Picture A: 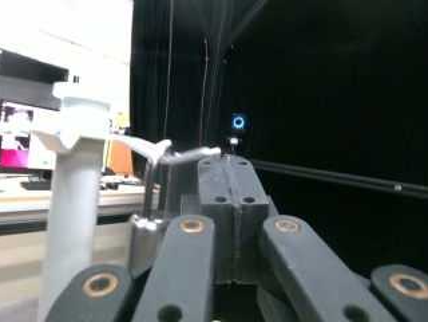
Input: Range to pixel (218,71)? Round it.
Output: Approx. 5 ft.
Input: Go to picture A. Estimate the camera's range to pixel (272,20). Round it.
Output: Approx. 5 ft.
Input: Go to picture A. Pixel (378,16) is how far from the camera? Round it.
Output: Approx. 4 ft.
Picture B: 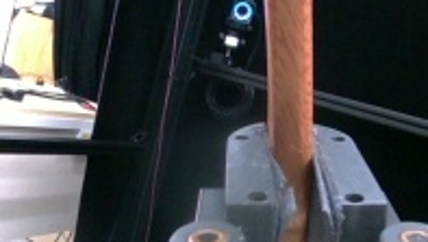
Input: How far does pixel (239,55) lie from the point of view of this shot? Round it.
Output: Approx. 5 ft.
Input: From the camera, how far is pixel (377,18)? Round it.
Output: Approx. 4 ft.
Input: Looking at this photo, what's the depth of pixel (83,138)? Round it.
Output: Approx. 4 ft.
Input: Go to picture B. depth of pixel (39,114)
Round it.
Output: Approx. 5 ft.
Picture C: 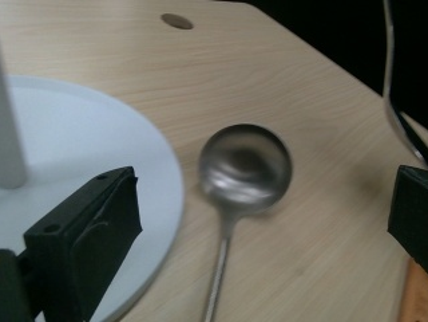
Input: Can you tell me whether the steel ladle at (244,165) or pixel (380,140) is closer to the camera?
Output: The steel ladle at (244,165).
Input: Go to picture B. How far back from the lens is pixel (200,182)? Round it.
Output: Approx. 5 ft.
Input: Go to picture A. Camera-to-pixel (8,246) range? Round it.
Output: Approx. 4 ft.
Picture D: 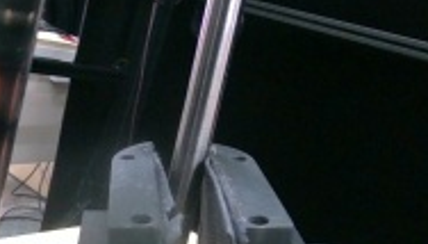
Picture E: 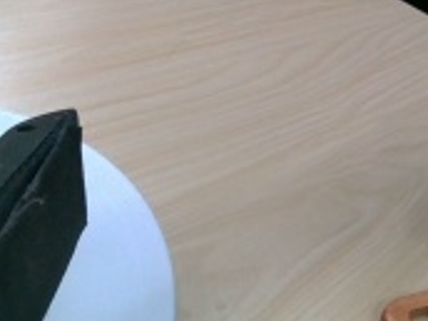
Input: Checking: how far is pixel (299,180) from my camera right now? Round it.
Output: Approx. 1 ft.
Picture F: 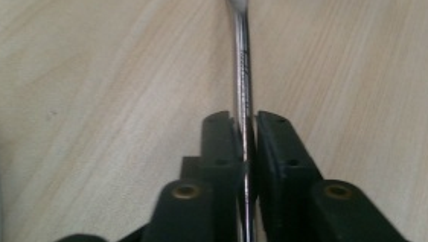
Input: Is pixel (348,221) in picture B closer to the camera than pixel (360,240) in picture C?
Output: Yep.
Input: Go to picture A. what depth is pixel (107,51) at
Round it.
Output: Approx. 14 ft.
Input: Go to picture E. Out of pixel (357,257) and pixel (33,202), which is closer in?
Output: Pixel (33,202).
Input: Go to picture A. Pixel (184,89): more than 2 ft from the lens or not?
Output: Yep.
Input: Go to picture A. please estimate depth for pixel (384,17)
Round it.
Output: Approx. 4 ft.
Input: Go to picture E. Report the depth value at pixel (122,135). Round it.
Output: Approx. 1 ft.
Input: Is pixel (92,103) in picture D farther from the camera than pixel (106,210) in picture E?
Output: Yep.
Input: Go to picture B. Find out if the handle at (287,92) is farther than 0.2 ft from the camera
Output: Yep.
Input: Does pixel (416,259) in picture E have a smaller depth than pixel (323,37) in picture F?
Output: Nope.
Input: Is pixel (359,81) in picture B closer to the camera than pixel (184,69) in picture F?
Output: Nope.
